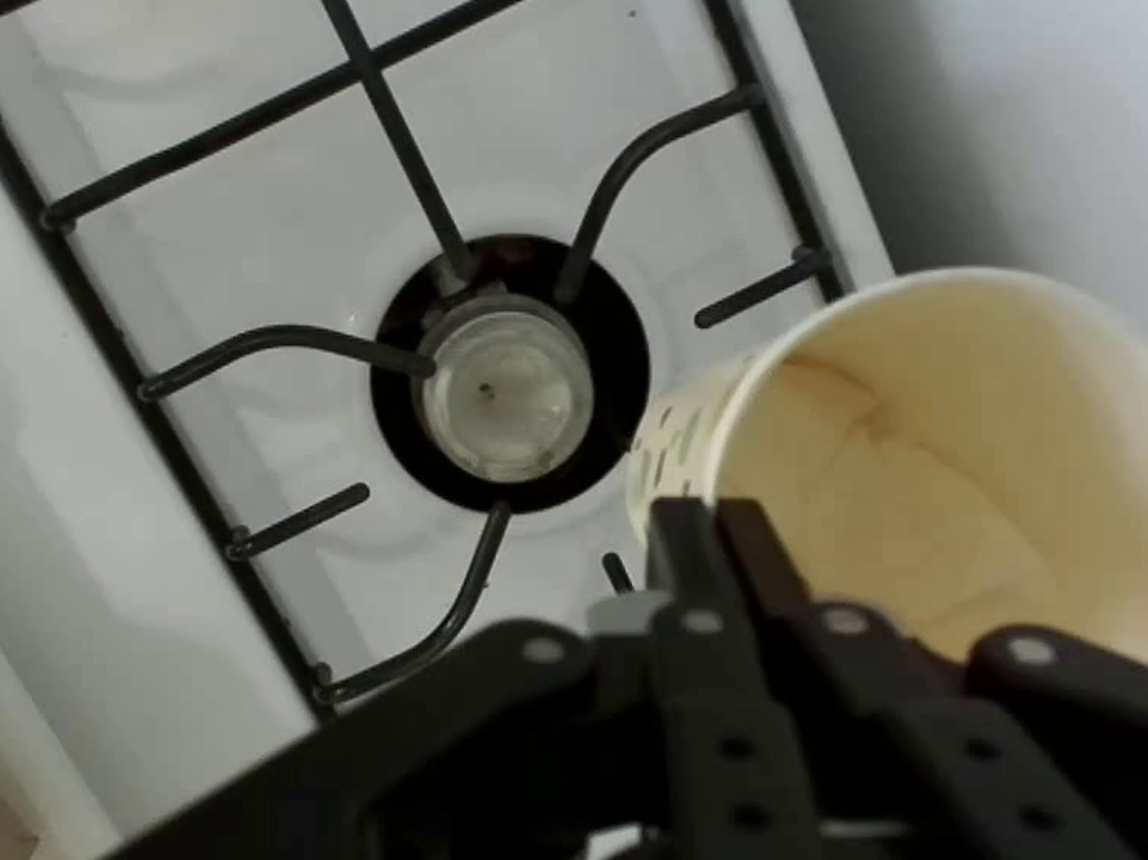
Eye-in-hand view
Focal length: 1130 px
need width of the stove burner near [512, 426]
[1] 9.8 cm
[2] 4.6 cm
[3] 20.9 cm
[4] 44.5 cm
[1] 9.8 cm
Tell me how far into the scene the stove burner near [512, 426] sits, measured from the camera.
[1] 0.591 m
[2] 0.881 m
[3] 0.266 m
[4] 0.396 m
[4] 0.396 m
